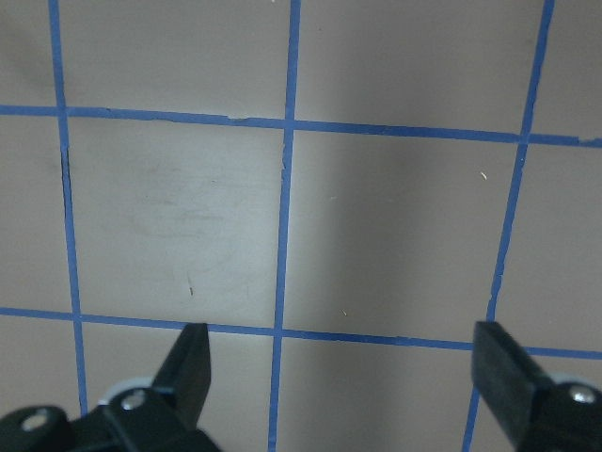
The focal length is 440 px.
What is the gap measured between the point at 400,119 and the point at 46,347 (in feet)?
1.61

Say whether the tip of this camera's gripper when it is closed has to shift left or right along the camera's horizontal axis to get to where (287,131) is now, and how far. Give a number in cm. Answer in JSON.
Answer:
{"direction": "left", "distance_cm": 3.3}

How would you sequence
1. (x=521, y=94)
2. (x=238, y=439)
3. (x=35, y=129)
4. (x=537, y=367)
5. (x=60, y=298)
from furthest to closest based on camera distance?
(x=238, y=439)
(x=60, y=298)
(x=35, y=129)
(x=521, y=94)
(x=537, y=367)

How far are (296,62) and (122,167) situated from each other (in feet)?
0.70

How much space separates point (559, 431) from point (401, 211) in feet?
1.29

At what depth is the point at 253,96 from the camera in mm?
447

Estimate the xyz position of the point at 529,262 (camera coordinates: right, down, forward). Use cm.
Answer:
(24.0, 4.1, 47.8)

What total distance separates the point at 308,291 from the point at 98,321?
0.828ft

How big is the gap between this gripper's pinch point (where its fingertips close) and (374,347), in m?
0.37

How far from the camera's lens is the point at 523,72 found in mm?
430

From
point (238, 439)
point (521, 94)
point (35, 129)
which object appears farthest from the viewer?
point (238, 439)

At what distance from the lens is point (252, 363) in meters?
0.52

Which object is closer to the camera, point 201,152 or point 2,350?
point 201,152

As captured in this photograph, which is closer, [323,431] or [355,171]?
[355,171]

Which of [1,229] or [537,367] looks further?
[1,229]

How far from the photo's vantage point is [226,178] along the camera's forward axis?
469mm

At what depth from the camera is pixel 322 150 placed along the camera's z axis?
18.01 inches

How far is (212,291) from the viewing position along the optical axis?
0.50 meters

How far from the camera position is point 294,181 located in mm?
467

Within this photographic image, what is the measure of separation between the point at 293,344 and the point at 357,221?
0.540ft

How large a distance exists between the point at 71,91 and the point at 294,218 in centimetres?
26.6

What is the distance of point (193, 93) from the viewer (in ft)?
1.47

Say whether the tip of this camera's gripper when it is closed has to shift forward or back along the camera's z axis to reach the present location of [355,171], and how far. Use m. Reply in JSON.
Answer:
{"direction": "forward", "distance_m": 0.302}

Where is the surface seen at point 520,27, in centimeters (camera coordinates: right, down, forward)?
(20.3, -18.8, 42.0)

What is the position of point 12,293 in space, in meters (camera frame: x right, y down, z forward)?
(-0.347, 0.081, 0.514)

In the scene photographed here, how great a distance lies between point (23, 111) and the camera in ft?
1.51

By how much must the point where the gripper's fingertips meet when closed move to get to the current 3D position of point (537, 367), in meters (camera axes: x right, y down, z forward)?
(0.047, -0.002, -0.046)
